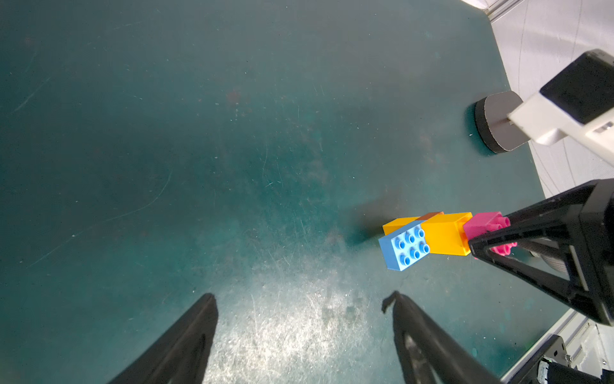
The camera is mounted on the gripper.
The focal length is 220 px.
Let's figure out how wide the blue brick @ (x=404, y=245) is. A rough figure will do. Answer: approximately 5 centimeters
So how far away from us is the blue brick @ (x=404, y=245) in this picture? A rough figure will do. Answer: approximately 22 centimeters
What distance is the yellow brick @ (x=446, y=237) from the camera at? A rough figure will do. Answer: approximately 21 centimeters
